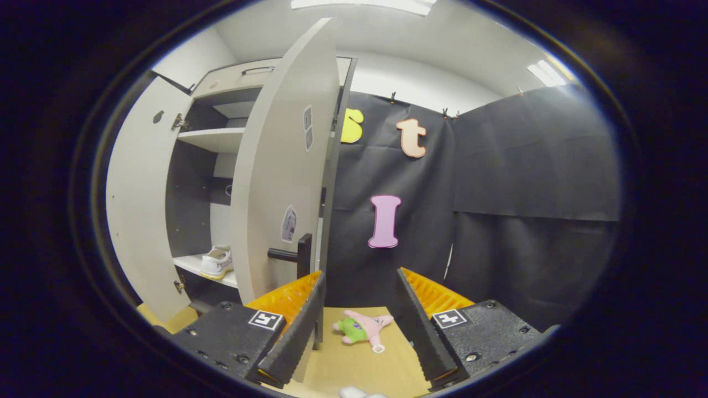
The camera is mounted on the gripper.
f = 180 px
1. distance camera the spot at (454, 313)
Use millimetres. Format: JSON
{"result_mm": 64}
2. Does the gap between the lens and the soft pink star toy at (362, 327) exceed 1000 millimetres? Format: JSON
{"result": false}
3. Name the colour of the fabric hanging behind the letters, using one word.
Black
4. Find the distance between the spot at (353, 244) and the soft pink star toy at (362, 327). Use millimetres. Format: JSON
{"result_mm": 470}
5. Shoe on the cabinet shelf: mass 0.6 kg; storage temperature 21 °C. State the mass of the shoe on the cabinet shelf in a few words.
0.6 kg
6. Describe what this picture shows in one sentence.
A two-jawed gripper is in front of an open cabinet with a white shoe inside, with a pink and green soft toy on a wooden surface and colourful letters on a dark fabric backdrop.
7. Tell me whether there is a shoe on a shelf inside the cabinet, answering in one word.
Yes
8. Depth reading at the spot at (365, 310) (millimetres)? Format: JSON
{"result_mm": 833}
